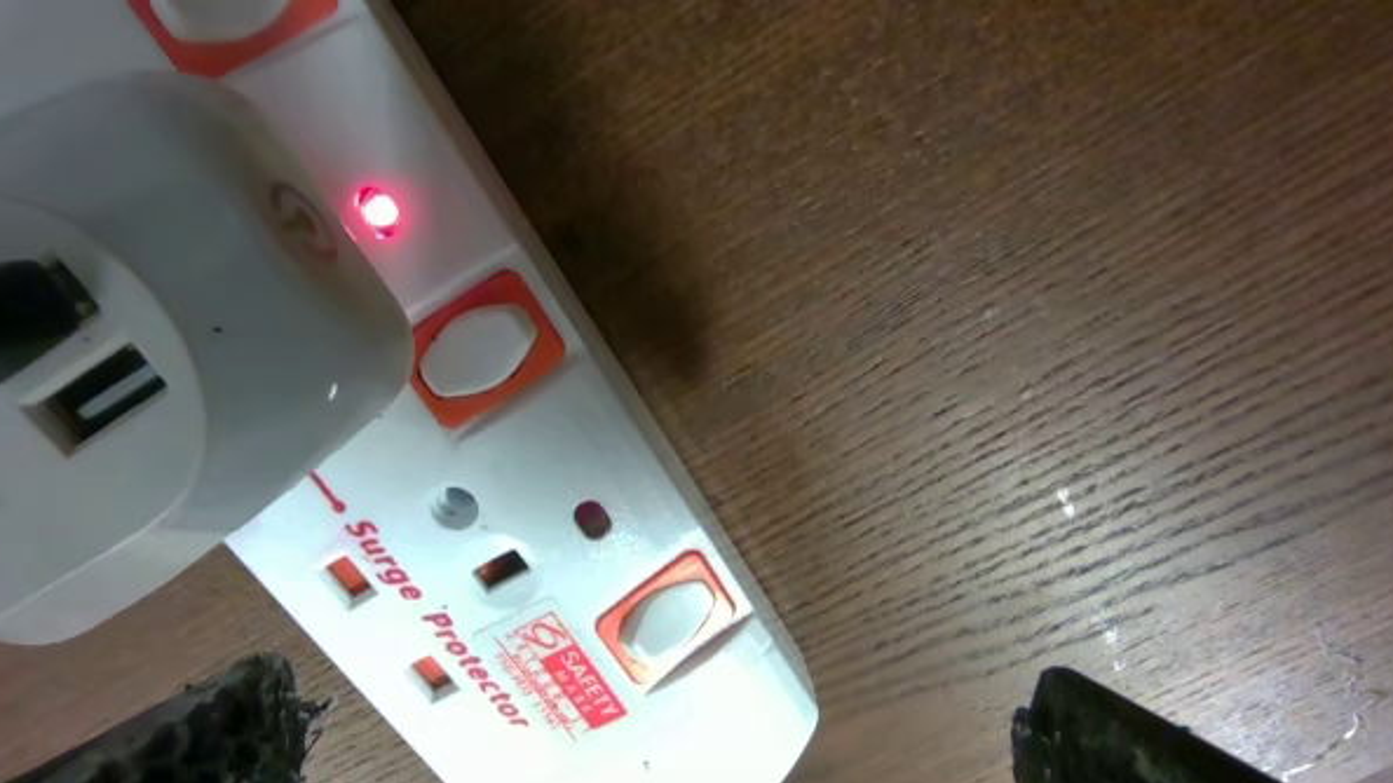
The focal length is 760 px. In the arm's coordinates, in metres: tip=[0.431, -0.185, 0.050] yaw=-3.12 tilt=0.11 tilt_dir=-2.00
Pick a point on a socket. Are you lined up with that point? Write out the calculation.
Socket: pixel (627, 540)
Going straight down, the gripper lands at: (659, 569)
Error right in the picture ≈ -0.006 m
Error up in the picture ≈ 0.006 m
Picture right, in the arm's axes = (cos(yaw), sin(yaw)) = (cos(-3.12), sin(-3.12)) = (-1.000, -0.022)
Picture up, in the arm's axes = (-sin(yaw), cos(yaw)) = (0.022, -1.000)
Move = error right × picture right + error up × picture up = -0.006 × (-1.000, -0.022) + 0.006 × (0.022, -1.000) = (0.006, -0.006) m
Goal = tip + move = (0.431, -0.185) + (0.006, -0.006) = (0.437, -0.191) m
Distance to move = √(0.006² + (-0.006)²) = 0.008 m
Lined up (within 0.02 m)? 0.008 < 0.02, so yes
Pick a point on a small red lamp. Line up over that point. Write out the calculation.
Small red lamp: pixel (376, 212)
Going straight down, the gripper lands at: (659, 569)
Error right in the picture ≈ -0.039 m
Error up in the picture ≈ 0.057 m
Picture right, in the arm's axes = (cos(yaw), sin(yaw)) = (cos(-3.12), sin(-3.12)) = (-1.000, -0.022)
Picture up, in the arm's axes = (-sin(yaw), cos(yaw)) = (0.022, -1.000)
Move = error right × picture right + error up × picture up = -0.039 × (-1.000, -0.022) + 0.057 × (0.022, -1.000) = (0.040, -0.056) m
Goal = tip + move = (0.431, -0.185) + (0.040, -0.056) = (0.471, -0.241) m
Distance to move = √(0.040² + (-0.056)²) = 0.069 m
Lined up before moving (within 0.02 m)? 0.069 ≥ 0.02, so no
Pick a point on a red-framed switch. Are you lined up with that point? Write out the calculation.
Red-framed switch: pixel (477, 352)
Going straight down, the gripper lands at: (659, 569)
Error right in the picture ≈ -0.027 m
Error up in the picture ≈ 0.038 m
Picture right, in the arm's axes = (cos(yaw), sin(yaw)) = (cos(-3.12), sin(-3.12)) = (-1.000, -0.022)
Picture up, in the arm's axes = (-sin(yaw), cos(yaw)) = (0.022, -1.000)
Move = error right × picture right + error up × picture up = -0.027 × (-1.000, -0.022) + 0.038 × (0.022, -1.000) = (0.028, -0.037) m
Goal = tip + move = (0.431, -0.185) + (0.028, -0.037) = (0.459, -0.222) m
Distance to move = √(0.028² + (-0.037)²) = 0.046 m
Lined up (within 0.02 m)? 0.046 ≥ 0.02, so no
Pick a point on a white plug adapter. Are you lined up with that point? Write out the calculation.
White plug adapter: pixel (87, 402)
Going straight down, the gripper lands at: (659, 569)
Error right in the picture ≈ -0.059 m
Error up in the picture ≈ 0.041 m
Picture right, in the arm's axes = (cos(yaw), sin(yaw)) = (cos(-3.12), sin(-3.12)) = (-1.000, -0.022)
Picture up, in the arm's axes = (-sin(yaw), cos(yaw)) = (0.022, -1.000)
Move = error right × picture right + error up × picture up = -0.059 × (-1.000, -0.022) + 0.041 × (0.022, -1.000) = (0.060, -0.040) m
Goal = tip + move = (0.431, -0.185) + (0.060, -0.040) = (0.491, -0.225) m
Distance to move = √(0.060² + (-0.040)²) = 0.072 m
Lined up (within 0.02 m)? 0.072 ≥ 0.02, so no
